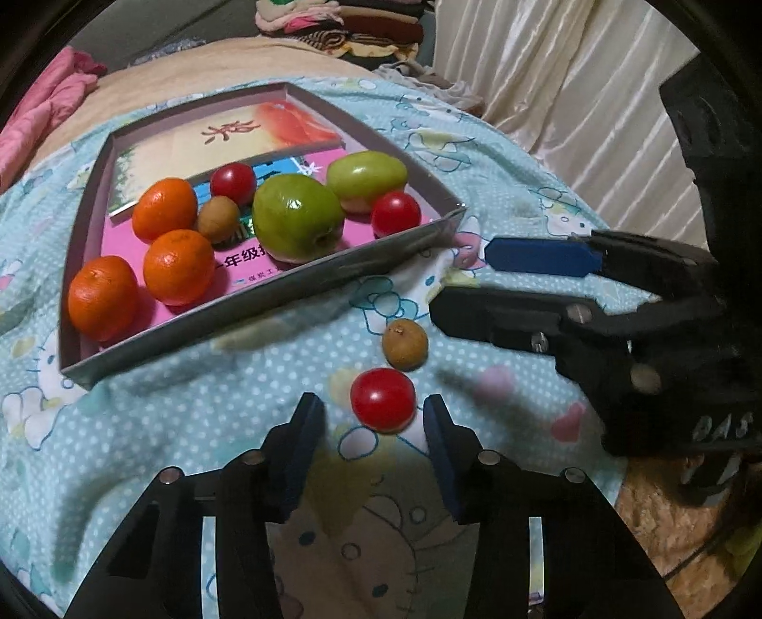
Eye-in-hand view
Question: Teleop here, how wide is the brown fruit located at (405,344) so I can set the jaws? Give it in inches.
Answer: I'd estimate 0.9 in.

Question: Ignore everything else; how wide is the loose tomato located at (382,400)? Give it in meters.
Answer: I'd say 0.029 m.

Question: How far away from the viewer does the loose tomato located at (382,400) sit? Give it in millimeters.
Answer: The loose tomato located at (382,400) sits about 118 mm away.

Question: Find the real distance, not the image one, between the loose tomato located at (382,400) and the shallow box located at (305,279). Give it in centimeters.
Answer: It's about 6.0 cm.

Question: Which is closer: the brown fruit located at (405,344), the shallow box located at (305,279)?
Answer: The shallow box sits closer.

